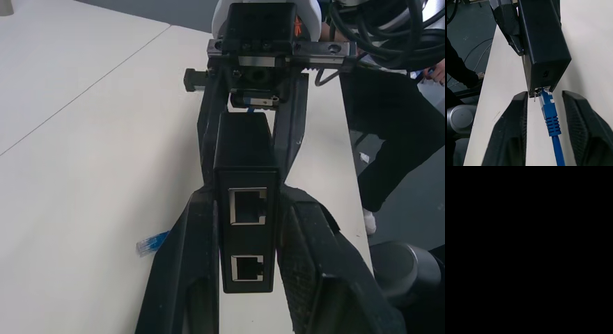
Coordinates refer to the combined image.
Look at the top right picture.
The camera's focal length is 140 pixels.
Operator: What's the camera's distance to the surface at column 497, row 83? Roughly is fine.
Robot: Around 27 centimetres
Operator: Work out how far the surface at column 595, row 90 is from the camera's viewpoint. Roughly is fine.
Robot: Around 21 centimetres
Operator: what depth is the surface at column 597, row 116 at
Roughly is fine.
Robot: Around 7 centimetres
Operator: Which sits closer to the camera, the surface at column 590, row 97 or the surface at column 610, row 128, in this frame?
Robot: The surface at column 610, row 128
